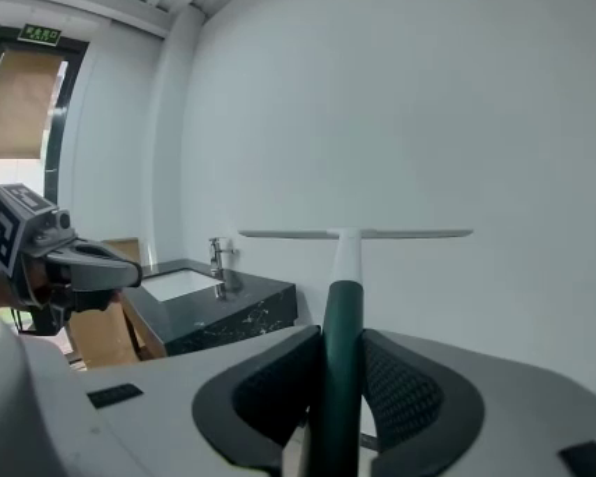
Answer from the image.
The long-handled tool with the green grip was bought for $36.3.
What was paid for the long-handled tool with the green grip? The tool was bought for $36.3.
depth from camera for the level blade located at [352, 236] about 6.0 inches
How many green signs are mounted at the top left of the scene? Just one
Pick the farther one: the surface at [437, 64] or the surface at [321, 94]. the surface at [321, 94]
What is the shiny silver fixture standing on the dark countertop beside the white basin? A faucet
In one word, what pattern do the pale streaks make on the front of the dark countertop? Marbled
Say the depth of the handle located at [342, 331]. about 4.0 inches
